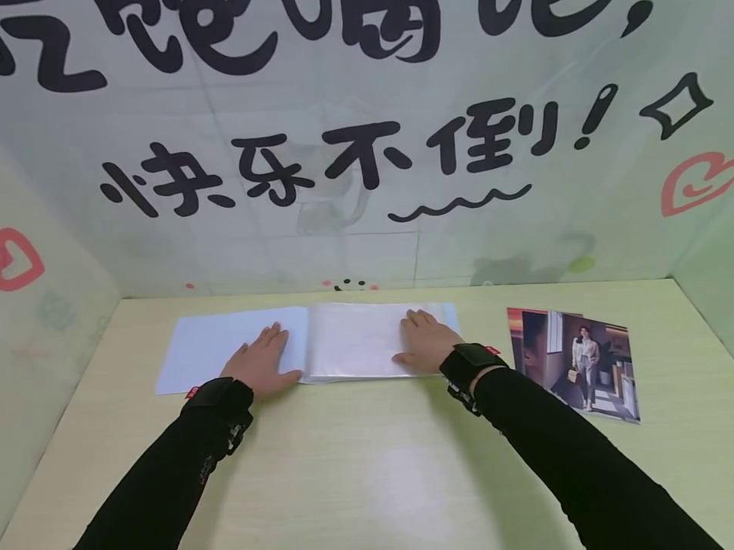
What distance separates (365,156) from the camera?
483 millimetres

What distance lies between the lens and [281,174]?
0.49 meters

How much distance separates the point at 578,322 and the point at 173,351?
0.67m

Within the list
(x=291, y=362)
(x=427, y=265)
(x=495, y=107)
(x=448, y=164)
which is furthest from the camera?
(x=427, y=265)

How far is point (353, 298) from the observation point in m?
0.67

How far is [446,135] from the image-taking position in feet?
1.51

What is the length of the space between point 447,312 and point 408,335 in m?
0.12

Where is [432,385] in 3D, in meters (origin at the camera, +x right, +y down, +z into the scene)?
(0.099, 0.182, 0.561)

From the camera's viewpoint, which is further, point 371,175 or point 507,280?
point 507,280

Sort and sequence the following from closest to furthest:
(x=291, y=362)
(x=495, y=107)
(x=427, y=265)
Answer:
(x=495, y=107) < (x=291, y=362) < (x=427, y=265)

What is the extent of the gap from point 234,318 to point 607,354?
0.60m

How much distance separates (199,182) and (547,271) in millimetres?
578

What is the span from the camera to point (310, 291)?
692mm

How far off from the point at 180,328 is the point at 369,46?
525mm

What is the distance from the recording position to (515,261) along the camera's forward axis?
25.45 inches

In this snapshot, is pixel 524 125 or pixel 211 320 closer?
pixel 524 125

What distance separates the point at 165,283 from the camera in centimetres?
65.0

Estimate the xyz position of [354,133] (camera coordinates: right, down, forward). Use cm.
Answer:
(-1.5, -19.0, 45.9)

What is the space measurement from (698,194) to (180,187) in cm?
71.9

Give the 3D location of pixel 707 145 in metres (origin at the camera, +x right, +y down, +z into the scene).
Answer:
(0.428, -0.181, 0.460)

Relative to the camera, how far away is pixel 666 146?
0.46 meters

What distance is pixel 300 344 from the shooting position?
597mm

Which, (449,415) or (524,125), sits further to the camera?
(449,415)
